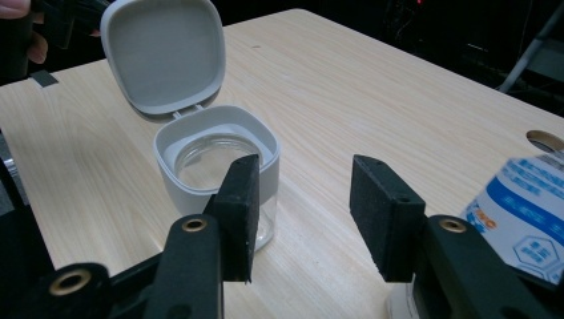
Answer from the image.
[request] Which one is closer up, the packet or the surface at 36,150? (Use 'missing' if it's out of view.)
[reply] The packet
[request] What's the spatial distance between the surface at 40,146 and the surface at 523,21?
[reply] Approximately 185.9 cm
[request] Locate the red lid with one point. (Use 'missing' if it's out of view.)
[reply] missing
